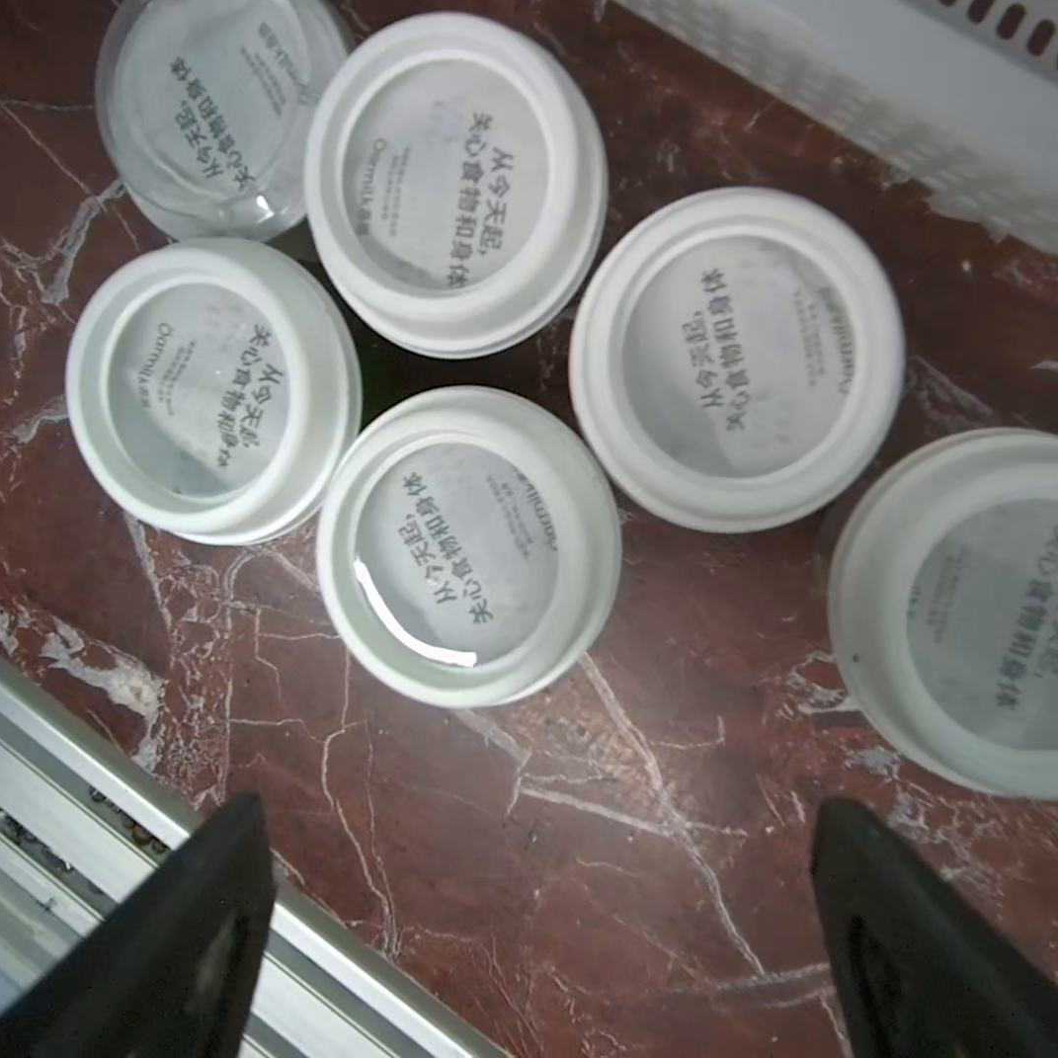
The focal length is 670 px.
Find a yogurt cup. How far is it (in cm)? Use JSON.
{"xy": [456, 146], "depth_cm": 15.7}
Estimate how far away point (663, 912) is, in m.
0.226
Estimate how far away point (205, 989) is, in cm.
8.1
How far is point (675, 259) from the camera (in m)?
0.145
